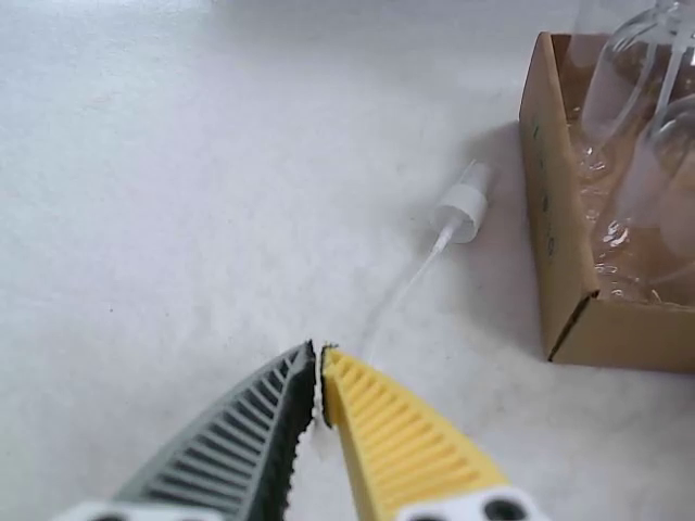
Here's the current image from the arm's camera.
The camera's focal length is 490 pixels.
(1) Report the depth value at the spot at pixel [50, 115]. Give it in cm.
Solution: ~31.9 centimeters
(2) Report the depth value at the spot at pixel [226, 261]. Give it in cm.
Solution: ~23.8 centimeters
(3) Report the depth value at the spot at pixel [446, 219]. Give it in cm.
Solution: ~23.7 centimeters
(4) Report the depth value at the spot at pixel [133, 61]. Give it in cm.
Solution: ~34.5 centimeters
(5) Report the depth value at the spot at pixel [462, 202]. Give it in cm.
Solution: ~23.6 centimeters
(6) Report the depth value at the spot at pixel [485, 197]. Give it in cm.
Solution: ~24.1 centimeters
